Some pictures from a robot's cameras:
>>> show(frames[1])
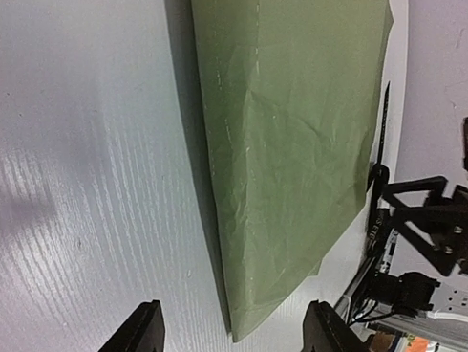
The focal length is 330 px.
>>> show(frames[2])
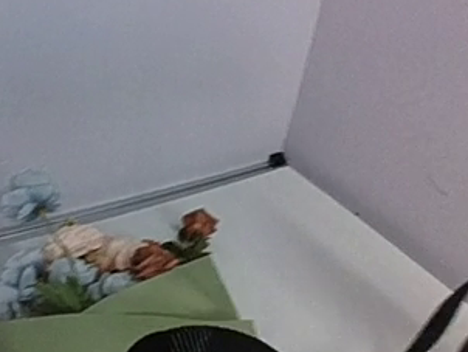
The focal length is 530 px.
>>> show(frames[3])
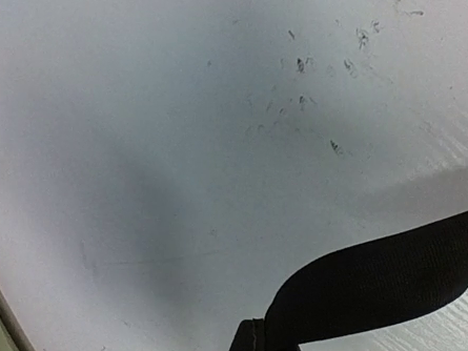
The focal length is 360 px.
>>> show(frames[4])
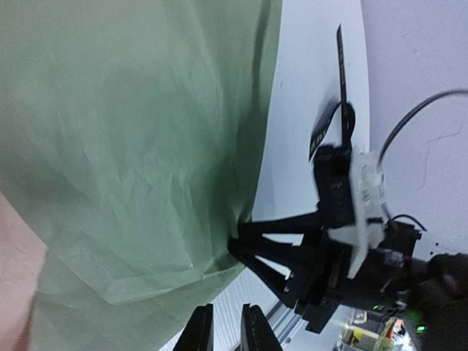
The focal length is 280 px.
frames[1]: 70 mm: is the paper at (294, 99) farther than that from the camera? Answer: yep
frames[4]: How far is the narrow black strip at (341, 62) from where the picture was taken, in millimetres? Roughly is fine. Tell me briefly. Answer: It's 407 mm away.
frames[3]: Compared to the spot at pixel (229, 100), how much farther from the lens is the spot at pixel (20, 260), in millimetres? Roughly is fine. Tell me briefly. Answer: Roughly 47 mm.
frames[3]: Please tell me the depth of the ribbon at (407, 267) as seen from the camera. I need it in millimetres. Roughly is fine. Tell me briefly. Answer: The camera is 122 mm from the ribbon at (407, 267).
